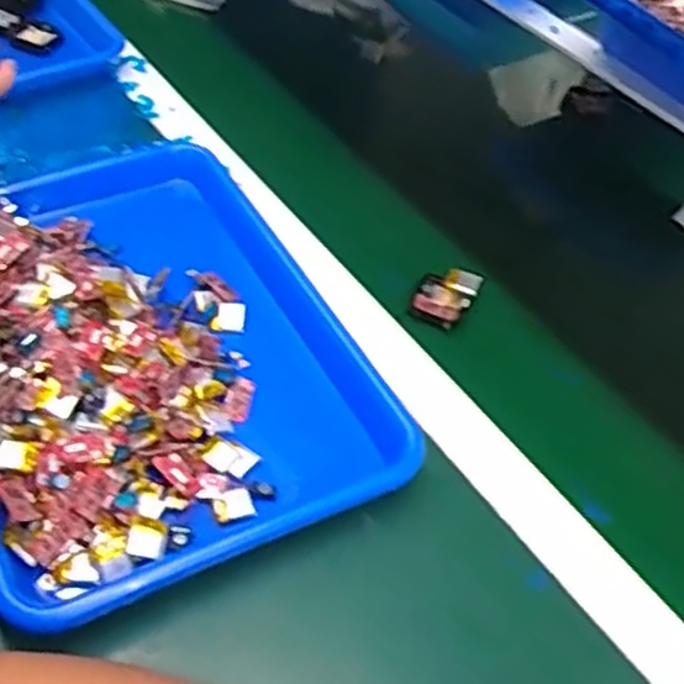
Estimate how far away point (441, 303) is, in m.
0.605
